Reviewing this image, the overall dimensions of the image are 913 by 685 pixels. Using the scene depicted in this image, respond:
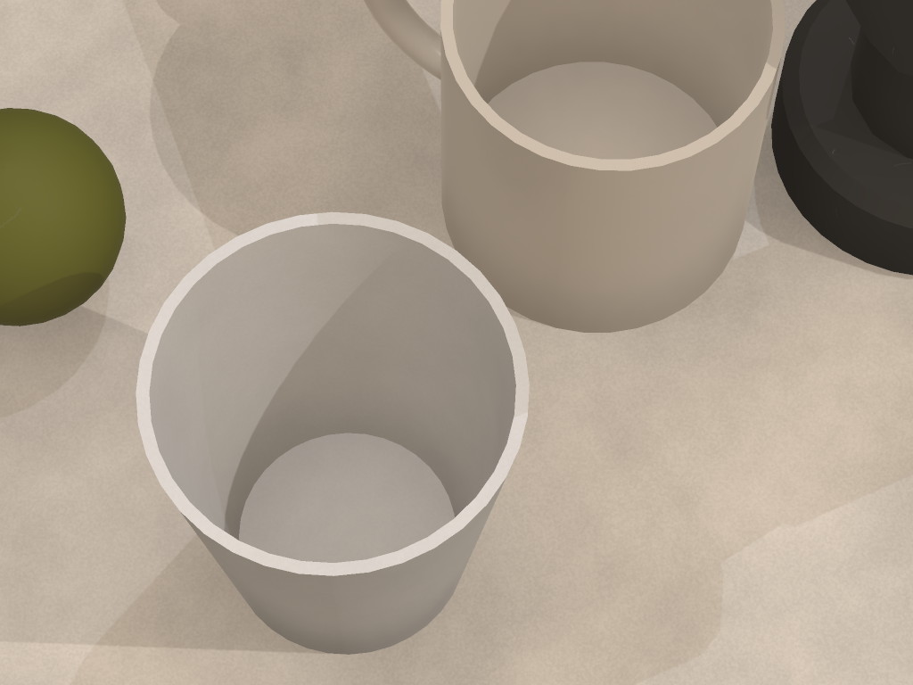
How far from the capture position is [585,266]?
70.0 centimetres

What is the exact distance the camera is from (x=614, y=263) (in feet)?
2.29

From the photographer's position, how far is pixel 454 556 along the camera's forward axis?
63.6 cm

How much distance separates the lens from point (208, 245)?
2.455 feet

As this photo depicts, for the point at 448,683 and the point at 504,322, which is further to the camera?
the point at 448,683

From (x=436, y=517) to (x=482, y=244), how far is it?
7.2cm

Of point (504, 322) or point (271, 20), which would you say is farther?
point (271, 20)

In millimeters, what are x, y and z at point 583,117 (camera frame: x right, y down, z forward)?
(35, -62, 760)

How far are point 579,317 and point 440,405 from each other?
5.9 cm

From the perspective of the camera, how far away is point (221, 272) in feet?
2.09

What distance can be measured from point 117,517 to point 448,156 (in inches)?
5.01

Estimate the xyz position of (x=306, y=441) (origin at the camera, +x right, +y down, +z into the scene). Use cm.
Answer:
(-3.9, 2.6, 72.1)

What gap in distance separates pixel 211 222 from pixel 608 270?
11.7 cm

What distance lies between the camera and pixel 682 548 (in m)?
0.71

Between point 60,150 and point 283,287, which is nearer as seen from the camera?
point 283,287

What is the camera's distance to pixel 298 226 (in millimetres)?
638

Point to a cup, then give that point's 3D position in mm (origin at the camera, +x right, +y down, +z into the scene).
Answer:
(335,421), at (-31, 20, 717)

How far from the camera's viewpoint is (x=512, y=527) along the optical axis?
0.72 meters
